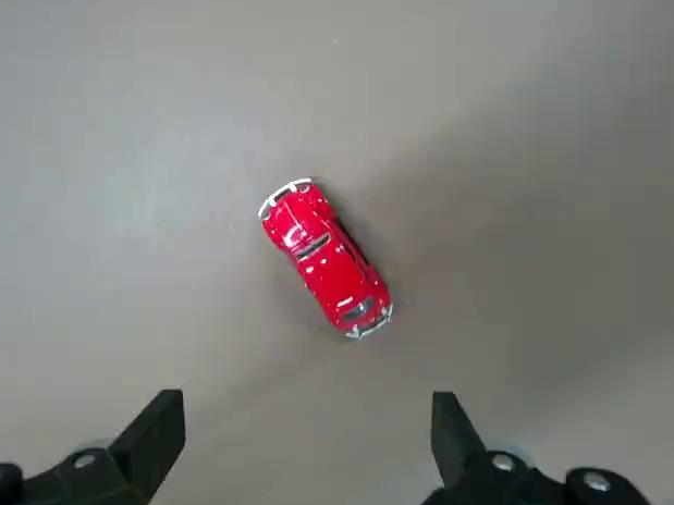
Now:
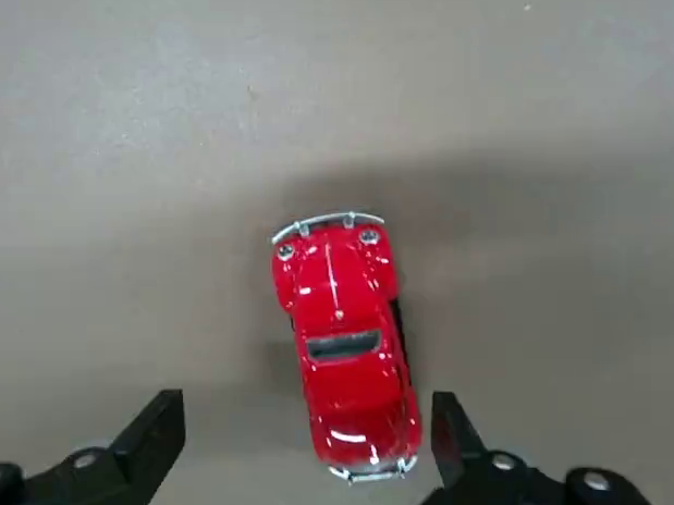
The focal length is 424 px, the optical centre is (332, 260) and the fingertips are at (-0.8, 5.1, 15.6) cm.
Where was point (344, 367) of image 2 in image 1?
[316, 255]
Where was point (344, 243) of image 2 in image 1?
[296, 199]
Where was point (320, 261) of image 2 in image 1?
[286, 213]
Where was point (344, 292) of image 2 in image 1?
[303, 222]
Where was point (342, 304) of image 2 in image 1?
[304, 228]
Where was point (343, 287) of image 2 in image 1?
[301, 220]
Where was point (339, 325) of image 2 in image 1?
[306, 239]
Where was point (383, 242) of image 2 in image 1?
[315, 190]
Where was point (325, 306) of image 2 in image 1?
[296, 233]
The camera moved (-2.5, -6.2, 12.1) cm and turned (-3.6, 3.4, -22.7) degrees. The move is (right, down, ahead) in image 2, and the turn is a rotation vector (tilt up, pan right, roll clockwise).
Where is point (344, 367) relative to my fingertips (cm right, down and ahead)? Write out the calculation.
In image 1: (316, 255)
Lens distortion: small
Corrected for the turn = (316, 255) rotated by (3.6, -3.4, 22.7) degrees = (300, 218)
Shift in y = 218 − 367 = -149 px
Pixels from centre = 218 − 260 = -42 px
Depth = (focal length × move down − pixels from centre × move ahead) ÷ shift = (424 × (-6.2) − (-42) × 12.1) ÷ (-149) = (-2628.8 − (-508.2)) ÷ (-149) = -2120.6 ÷ (-149) = 14.2 cm
Right of the camera = (x − centre x) × depth ÷ focal length = (344 − 332) × 14.2 ÷ 424 = 0.4 cm
Down from the camera = (y − centre y) × depth ÷ focal length = (367 − 260) × 14.2 ÷ 424 = 3.6 cm
Offset = (right, down, depth) − fingertips = (0.4, 3.6, 14.2) − (-0.8, 5.1, 15.6) = (1.2, -1.5, -1.4) cm
Between the fingers? maybe
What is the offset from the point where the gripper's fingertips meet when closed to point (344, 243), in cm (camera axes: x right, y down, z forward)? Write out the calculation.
In image 1: (296, 199)
Lens distortion: small
Corrected for the turn = (296, 199) rotated by (3.6, -3.4, 22.7) degrees = (303, 157)
Shift in y = 157 − 243 = -86 px
Pixels from centre = 157 − 260 = -103 px
Depth = (focal length × move down − pixels from centre × move ahead) ÷ shift = (424 × (-6.2) − (-103) × 12.1) ÷ (-86) = (-2628.8 − (-1246.3)) ÷ (-86) = -1382.5 ÷ (-86) = 16.1 cm
Right of the camera = (x − centre x) × depth ÷ focal length = (344 − 332) × 16.1 ÷ 424 = 0.5 cm
Down from the camera = (y − centre y) × depth ÷ focal length = (243 − 260) × 16.1 ÷ 424 = -0.6 cm
Offset = (right, down, depth) − fingertips = (0.5, -0.6, 16.1) − (-0.8, 5.1, 15.6) = (1.3, -5.7, 0.5) cm
Between the fingers? no
